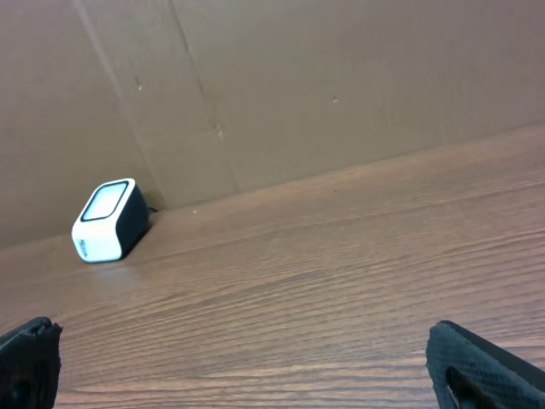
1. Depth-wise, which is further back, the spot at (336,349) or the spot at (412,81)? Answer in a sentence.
I think the spot at (412,81).
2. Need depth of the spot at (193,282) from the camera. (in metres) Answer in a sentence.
Its depth is about 0.455 meters.
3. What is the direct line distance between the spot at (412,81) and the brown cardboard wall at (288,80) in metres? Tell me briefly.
Looks like 0.183 meters.
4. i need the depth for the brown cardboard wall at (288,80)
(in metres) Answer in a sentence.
The depth is 0.568 meters.
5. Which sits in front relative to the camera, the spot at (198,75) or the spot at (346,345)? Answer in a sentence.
The nearer one is the spot at (346,345).
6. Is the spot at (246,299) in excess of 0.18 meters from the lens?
Yep
